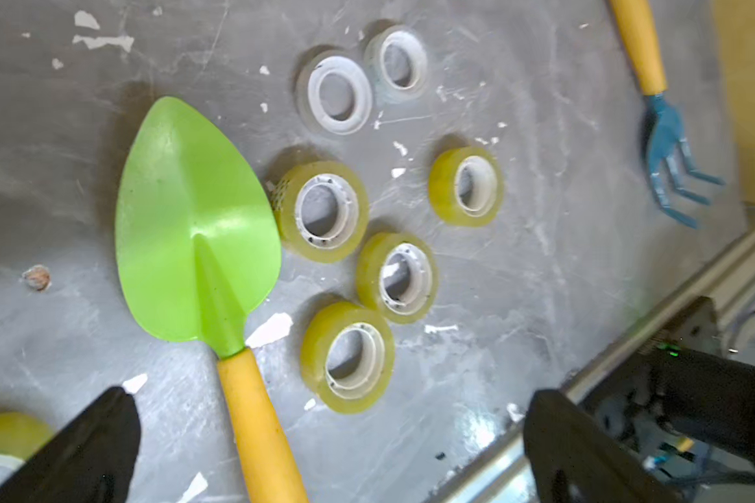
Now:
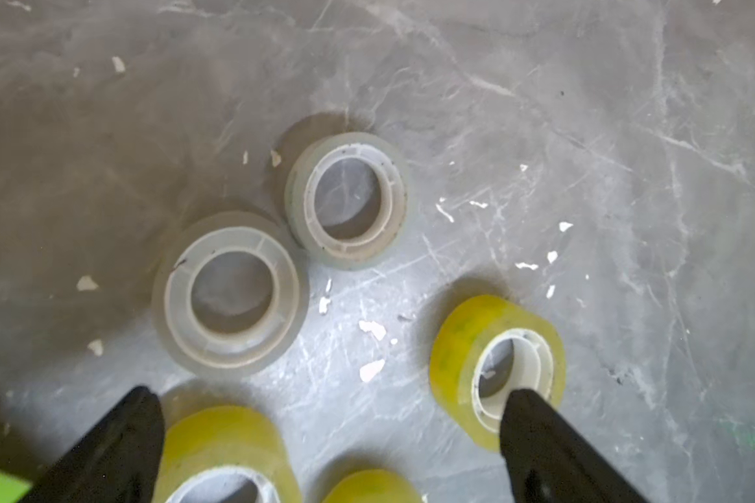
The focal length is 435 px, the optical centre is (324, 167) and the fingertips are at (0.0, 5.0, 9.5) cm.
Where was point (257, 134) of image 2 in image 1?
[354, 19]
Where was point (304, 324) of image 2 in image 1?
[368, 129]
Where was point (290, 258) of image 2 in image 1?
[368, 86]
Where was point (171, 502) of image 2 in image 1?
[301, 195]
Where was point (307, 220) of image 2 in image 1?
[380, 66]
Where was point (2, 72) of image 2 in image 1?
out of view
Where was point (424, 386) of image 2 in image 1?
[424, 192]
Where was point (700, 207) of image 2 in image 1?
[574, 140]
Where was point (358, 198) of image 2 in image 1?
[399, 71]
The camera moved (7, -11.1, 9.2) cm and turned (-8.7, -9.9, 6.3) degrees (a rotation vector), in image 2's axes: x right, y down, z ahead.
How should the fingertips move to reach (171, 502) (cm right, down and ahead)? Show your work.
In image 1: (301, 195)
Lens distortion: small
With the camera's turn undone = (301, 195) rotated by (8.7, 9.9, -6.3) degrees = (376, 127)
Parallax in y = 127 - 502 = -375 px
Pixels from centre = 127 - 167 = -40 px
Depth = (focal length * move down - pixels from centre * move ahead) / parallax = (435 * (-11.1) - (-40) * 9.2) / (-375) = (-4828.5 - (-368)) / (-375) = -4460.5 / (-375) = 11.9 cm
Right of the camera ~ -4.2 cm
Down from the camera ~ 8.6 cm
From the fingertips = (right, down, depth) - fingertips = (-4.2, 8.6, 11.9) - (0.0, 5.0, 9.5) = (-4.2, 3.6, 2.4) cm
Between the fingers? no
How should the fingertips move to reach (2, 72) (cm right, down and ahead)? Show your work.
In image 1: out of view, so can't triangulate
Depth ~ 11.8 cm
Right of the camera ~ -8.8 cm
Down from the camera ~ -2.4 cm
From the fingertips = (right, down, depth) - fingertips = (-8.8, -2.4, 11.8) - (0.0, 5.0, 9.5) = (-8.8, -7.4, 2.3) cm
Between the fingers? no
